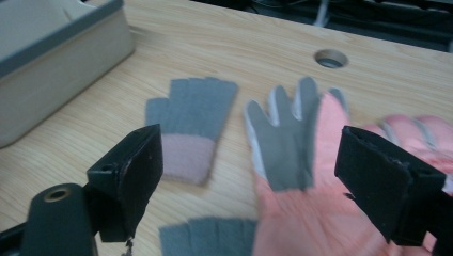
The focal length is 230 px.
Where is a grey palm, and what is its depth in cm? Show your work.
Position in the image: (286, 139)
Endpoints: (248, 137), (314, 132)
Size in the image = √((314 − 248)² + (137 − 132)²) = 66 px
Real size ≈ 6.3 cm
Depth = focal length × real size ÷ size in the image = 230 × 6.3 ÷ 66 = 22.0 cm
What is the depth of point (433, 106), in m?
0.282
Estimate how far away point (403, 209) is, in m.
0.064
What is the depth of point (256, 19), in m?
0.438
